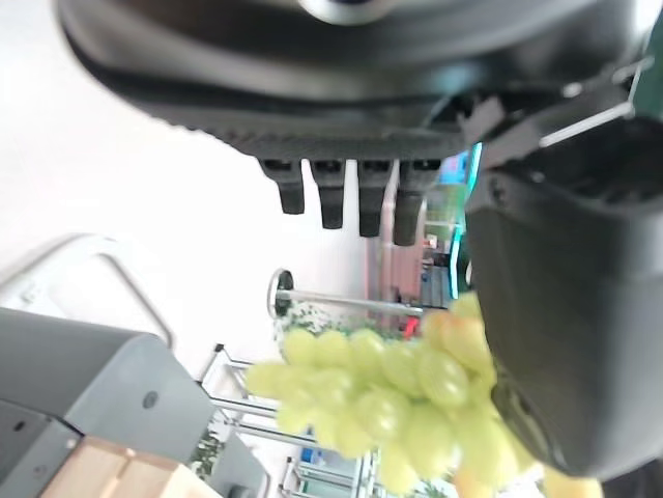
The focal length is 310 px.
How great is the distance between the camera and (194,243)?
1.043m

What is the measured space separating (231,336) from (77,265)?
2.203 feet

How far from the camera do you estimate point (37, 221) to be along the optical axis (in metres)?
0.624

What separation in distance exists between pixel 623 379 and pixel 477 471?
0.072 metres

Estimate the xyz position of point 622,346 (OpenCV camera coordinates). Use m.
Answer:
(0.055, 0.017, 0.064)

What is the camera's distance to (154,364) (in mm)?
455

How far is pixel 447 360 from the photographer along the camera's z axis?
5.44 inches

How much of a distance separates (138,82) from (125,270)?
91.9 cm

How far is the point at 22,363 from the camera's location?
1.305ft

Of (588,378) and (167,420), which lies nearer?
(588,378)

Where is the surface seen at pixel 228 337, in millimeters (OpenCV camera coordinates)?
(-481, 311, 1268)

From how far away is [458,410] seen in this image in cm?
13.1

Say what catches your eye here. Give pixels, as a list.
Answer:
- grapes [383,394]

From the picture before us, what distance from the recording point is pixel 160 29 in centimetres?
4.5

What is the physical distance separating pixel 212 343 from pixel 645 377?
4.221 feet

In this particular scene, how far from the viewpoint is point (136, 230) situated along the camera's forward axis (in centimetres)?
83.8

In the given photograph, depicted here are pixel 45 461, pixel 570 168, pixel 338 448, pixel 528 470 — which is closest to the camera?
pixel 570 168

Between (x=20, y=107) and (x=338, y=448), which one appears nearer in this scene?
(x=338, y=448)
